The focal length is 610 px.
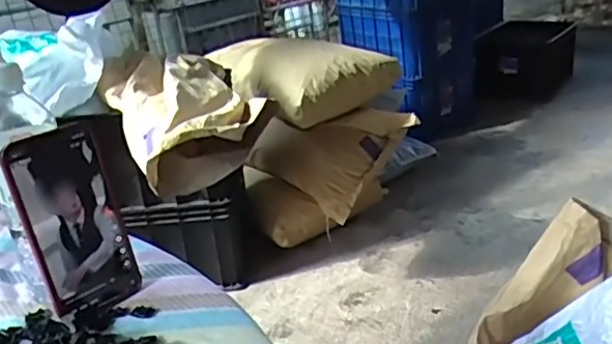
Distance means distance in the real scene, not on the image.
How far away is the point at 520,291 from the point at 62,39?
56.16 inches

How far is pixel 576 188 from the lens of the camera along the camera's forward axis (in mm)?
2559

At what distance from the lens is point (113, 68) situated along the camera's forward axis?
6.516 feet

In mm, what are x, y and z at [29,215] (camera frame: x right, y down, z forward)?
(-224, 35, 504)

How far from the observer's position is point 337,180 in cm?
218.5

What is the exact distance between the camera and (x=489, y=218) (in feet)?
7.43

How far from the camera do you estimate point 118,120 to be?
5.718 feet

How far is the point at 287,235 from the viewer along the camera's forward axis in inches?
86.99

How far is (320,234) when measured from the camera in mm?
2240

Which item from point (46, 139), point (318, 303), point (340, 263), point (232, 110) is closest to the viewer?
point (46, 139)

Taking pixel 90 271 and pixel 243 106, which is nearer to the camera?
pixel 90 271

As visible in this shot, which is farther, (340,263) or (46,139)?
(340,263)

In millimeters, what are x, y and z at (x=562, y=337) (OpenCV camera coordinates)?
(424, 272, 998)

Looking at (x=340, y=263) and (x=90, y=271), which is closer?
(x=90, y=271)

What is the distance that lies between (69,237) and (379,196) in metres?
1.90

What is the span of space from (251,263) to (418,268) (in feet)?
1.82

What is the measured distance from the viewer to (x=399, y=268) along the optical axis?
2.06 meters

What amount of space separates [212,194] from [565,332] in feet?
3.83

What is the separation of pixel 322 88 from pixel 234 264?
70.5cm

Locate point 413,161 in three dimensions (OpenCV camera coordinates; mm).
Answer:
(494, -50, 2796)

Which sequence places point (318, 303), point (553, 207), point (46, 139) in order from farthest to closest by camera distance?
point (553, 207) → point (318, 303) → point (46, 139)

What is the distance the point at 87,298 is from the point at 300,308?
1.41 meters

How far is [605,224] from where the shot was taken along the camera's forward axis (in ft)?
3.58
